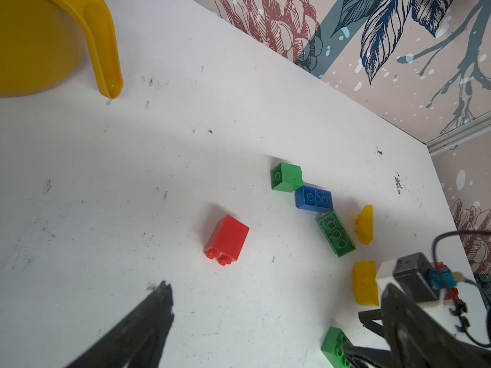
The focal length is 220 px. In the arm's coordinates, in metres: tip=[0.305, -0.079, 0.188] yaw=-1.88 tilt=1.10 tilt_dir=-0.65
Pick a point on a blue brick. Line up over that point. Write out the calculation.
Blue brick: at (313, 198)
Going straight down, the gripper lands at: (182, 300)
Gap right in the image ≈ 0.171 m
Gap up in the image ≈ 0.139 m
Image right, in the arm's axes = (cos(yaw), sin(yaw)) = (cos(-1.88), sin(-1.88)) = (-0.304, -0.953)
Image up, in the arm's axes = (-sin(yaw), cos(yaw)) = (0.953, -0.304)
Move = gap right · image right + gap up · image up = 0.171 · (-0.304, -0.953) + 0.139 · (0.953, -0.304) = (0.080, -0.205) m
Goal = tip + move = (0.305, -0.079) + (0.080, -0.205) = (0.385, -0.284) m
Length of the move = √(0.080² + (-0.205)²) = 0.220 m
Lined up already (within 0.02 m)? 0.220 ≥ 0.02, so no
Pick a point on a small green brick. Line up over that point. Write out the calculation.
Small green brick: at (286, 177)
Going straight down, the gripper lands at: (182, 300)
Gap right in the image ≈ 0.109 m
Gap up in the image ≈ 0.151 m
Image right, in the arm's axes = (cos(yaw), sin(yaw)) = (cos(-1.88), sin(-1.88)) = (-0.304, -0.953)
Image up, in the arm's axes = (-sin(yaw), cos(yaw)) = (0.953, -0.304)
Move = gap right · image right + gap up · image up = 0.109 · (-0.304, -0.953) + 0.151 · (0.953, -0.304) = (0.111, -0.150) m
Goal = tip + move = (0.305, -0.079) + (0.111, -0.150) = (0.416, -0.229) m
Length of the move = √(0.111² + (-0.150)²) = 0.187 m
Lined up already (within 0.02 m)? 0.187 ≥ 0.02, so no
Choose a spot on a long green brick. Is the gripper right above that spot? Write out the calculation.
Long green brick: at (336, 233)
Going straight down, the gripper lands at: (182, 300)
Gap right in the image ≈ 0.215 m
Gap up in the image ≈ 0.092 m
Image right, in the arm's axes = (cos(yaw), sin(yaw)) = (cos(-1.88), sin(-1.88)) = (-0.304, -0.953)
Image up, in the arm's axes = (-sin(yaw), cos(yaw)) = (0.953, -0.304)
Move = gap right · image right + gap up · image up = 0.215 · (-0.304, -0.953) + 0.092 · (0.953, -0.304) = (0.022, -0.233) m
Goal = tip + move = (0.305, -0.079) + (0.022, -0.233) = (0.327, -0.312) m
Length of the move = √(0.022² + (-0.233)²) = 0.234 m
Lined up (within 0.02 m)? 0.234 ≥ 0.02, so no
